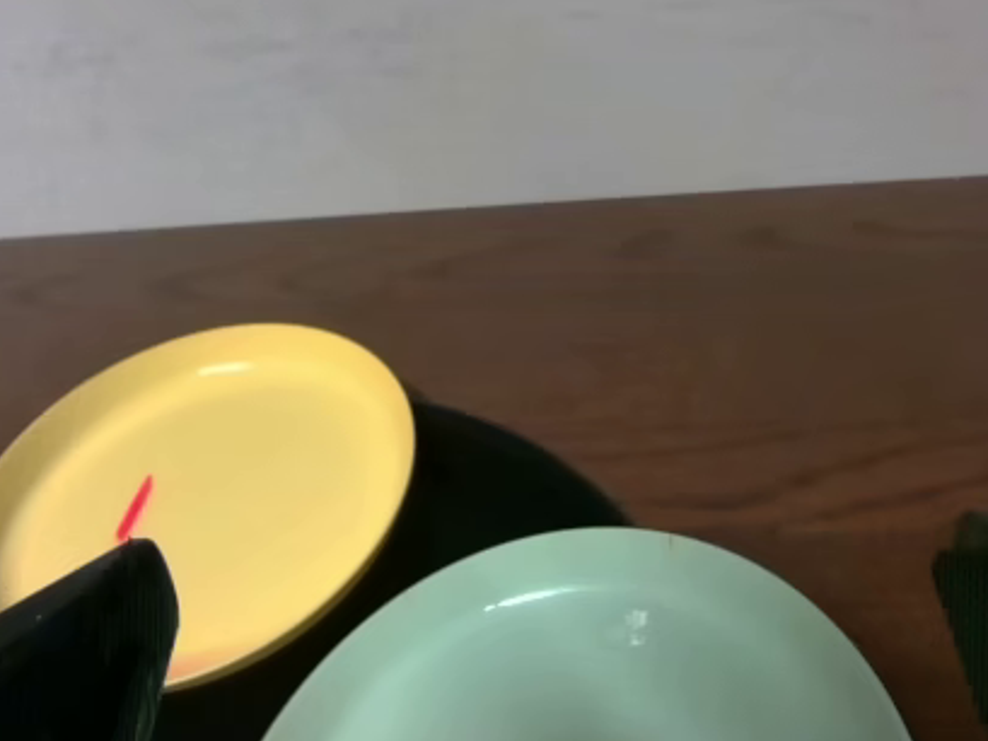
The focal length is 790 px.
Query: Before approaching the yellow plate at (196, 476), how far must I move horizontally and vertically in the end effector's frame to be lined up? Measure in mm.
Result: left 151 mm / down 141 mm
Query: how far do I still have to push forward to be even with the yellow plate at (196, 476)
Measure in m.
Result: 0.210 m
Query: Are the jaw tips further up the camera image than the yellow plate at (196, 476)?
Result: no
